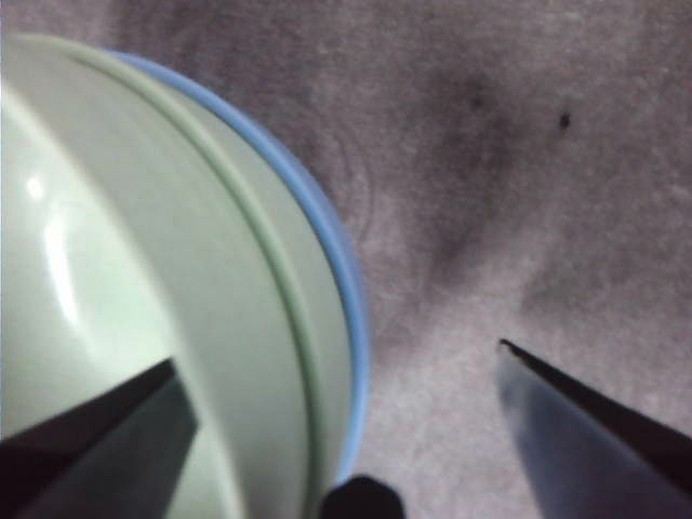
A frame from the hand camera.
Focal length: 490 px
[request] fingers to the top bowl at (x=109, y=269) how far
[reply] 3.4 inches.
